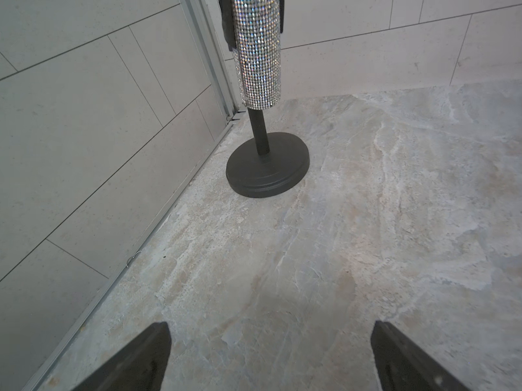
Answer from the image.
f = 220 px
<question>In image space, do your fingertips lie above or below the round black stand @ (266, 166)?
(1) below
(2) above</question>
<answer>1</answer>
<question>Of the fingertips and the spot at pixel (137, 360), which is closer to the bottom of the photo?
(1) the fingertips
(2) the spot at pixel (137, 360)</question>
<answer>2</answer>
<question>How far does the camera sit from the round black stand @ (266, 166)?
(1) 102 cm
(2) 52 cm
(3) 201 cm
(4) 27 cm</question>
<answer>4</answer>
